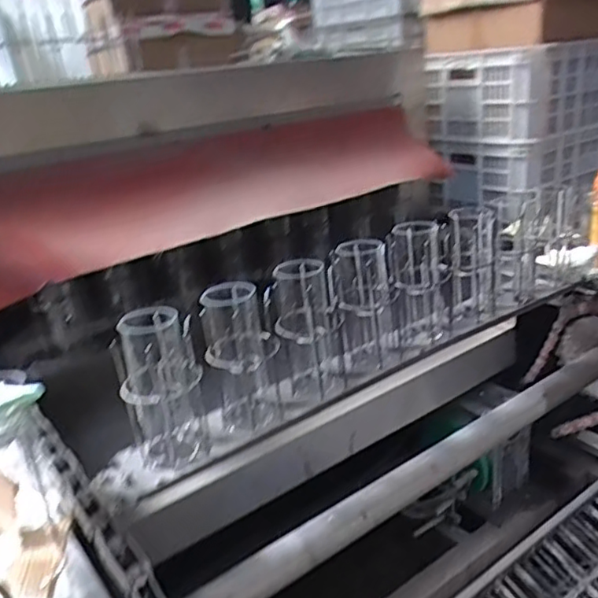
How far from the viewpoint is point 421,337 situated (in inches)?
40.45

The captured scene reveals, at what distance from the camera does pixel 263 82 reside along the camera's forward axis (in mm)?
1386

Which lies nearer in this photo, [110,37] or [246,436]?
[246,436]

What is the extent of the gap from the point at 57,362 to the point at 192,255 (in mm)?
324

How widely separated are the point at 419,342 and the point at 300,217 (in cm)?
44.0

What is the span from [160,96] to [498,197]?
37.02 inches

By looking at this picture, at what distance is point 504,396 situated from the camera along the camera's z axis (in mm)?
1411

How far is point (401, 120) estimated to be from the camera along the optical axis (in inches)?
59.84

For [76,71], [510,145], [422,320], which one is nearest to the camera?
[422,320]

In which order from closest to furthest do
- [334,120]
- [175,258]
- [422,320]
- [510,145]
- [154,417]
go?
1. [154,417]
2. [422,320]
3. [175,258]
4. [334,120]
5. [510,145]

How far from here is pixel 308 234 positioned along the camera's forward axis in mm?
1366

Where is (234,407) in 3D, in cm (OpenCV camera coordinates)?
(-8.7, 14.7, 82.9)

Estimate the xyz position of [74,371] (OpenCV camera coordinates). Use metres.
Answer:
(-0.399, 0.129, 1.092)

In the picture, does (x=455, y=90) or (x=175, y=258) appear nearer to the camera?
(x=175, y=258)

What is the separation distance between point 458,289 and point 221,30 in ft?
5.265

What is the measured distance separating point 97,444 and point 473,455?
70.4 centimetres

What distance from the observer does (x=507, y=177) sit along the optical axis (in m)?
1.681

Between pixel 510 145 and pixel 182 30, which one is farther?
pixel 182 30

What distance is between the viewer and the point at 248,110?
1.446m

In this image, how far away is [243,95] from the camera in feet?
4.637

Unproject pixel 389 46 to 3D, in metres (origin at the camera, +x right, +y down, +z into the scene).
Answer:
(0.277, -0.779, 1.890)

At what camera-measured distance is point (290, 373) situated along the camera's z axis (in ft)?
2.897

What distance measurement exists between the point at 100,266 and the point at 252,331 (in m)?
0.383
